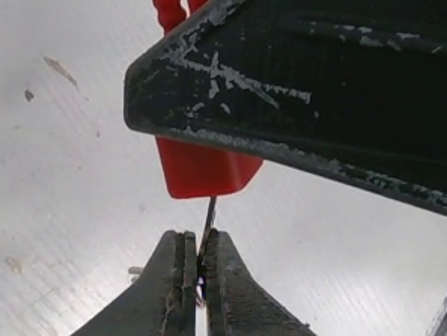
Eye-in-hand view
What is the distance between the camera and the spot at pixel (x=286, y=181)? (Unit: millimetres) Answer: 285 mm from the camera.
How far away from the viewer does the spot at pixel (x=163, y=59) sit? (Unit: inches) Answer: I'd say 4.2 in.
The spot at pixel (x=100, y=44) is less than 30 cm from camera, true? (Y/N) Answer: Y
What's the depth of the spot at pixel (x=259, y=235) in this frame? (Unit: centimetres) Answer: The camera is 26.9 cm from the spot at pixel (x=259, y=235).
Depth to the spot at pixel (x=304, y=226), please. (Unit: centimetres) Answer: Looks like 28.8 cm.
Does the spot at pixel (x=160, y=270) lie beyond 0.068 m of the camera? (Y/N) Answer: Y
